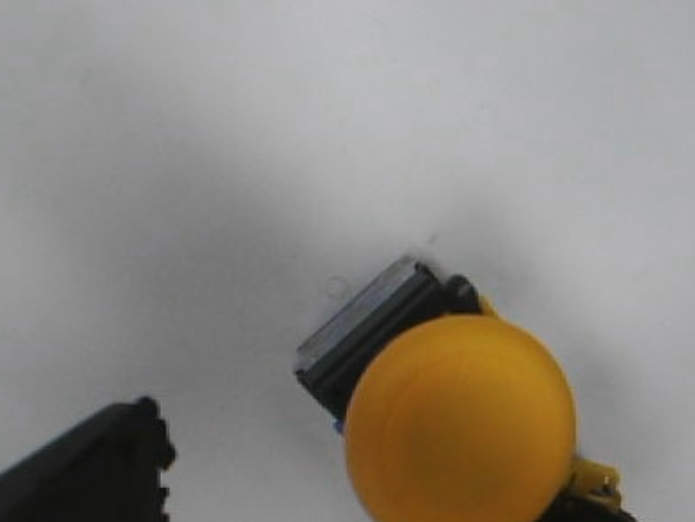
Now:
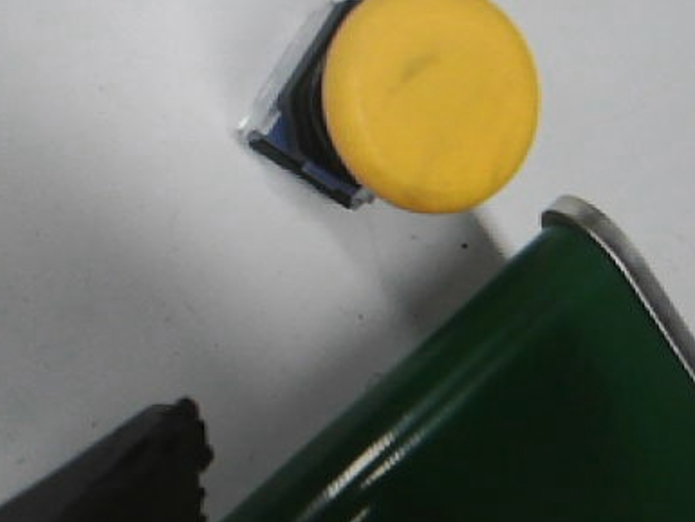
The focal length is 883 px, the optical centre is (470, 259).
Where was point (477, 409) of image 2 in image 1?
out of view
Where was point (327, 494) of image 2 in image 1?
out of view
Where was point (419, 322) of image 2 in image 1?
out of view
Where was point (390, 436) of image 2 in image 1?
out of view
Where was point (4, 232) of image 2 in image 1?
out of view
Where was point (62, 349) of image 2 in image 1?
out of view
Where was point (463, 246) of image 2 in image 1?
out of view
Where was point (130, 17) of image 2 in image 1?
hidden
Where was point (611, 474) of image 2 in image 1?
out of view
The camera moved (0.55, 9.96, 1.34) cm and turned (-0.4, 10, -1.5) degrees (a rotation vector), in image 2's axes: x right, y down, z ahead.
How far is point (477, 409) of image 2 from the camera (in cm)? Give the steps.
In image 1: out of view, so can't triangulate
Depth ≈ 16.0 cm
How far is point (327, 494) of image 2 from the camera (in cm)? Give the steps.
In image 1: out of view, so can't triangulate
Depth ≈ 15.2 cm
